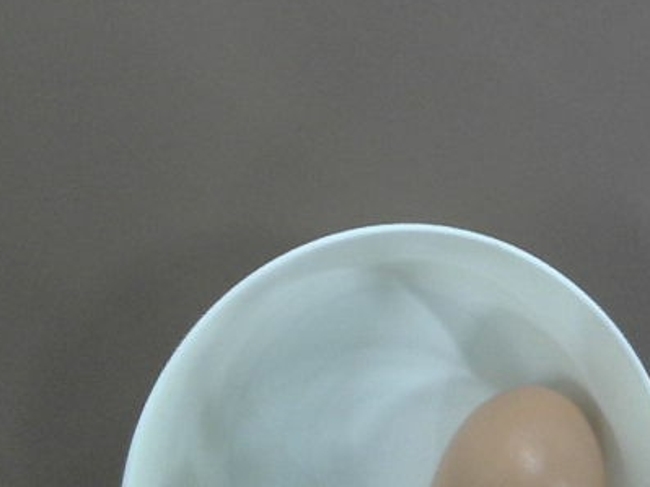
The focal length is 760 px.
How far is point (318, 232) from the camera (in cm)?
20.9
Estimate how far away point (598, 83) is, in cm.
22.5
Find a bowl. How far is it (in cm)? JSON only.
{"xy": [212, 398], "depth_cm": 18.4}
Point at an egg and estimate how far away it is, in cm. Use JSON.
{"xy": [518, 461], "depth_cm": 17.7}
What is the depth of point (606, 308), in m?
0.217
